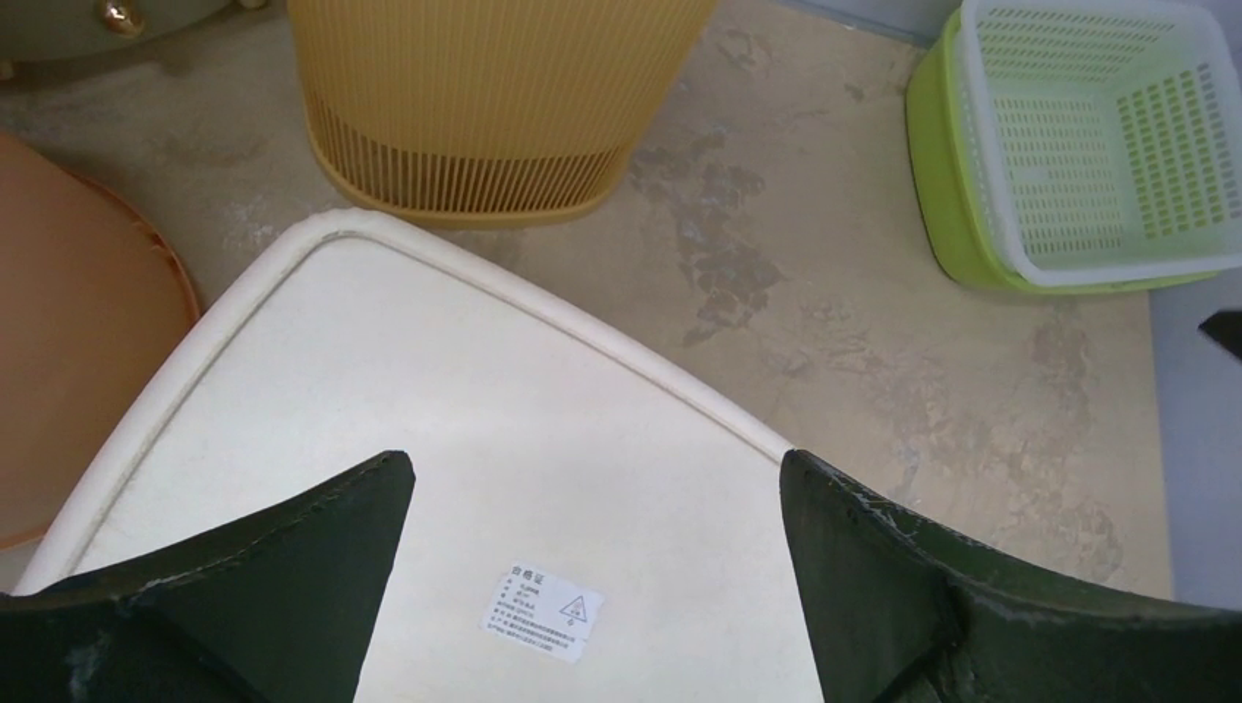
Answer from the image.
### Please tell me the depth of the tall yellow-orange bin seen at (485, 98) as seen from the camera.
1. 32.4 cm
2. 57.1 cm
1

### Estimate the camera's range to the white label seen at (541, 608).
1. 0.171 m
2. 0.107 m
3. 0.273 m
3

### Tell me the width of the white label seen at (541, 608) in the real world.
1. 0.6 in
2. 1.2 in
2

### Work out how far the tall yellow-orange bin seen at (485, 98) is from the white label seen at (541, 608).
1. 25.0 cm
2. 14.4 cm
1

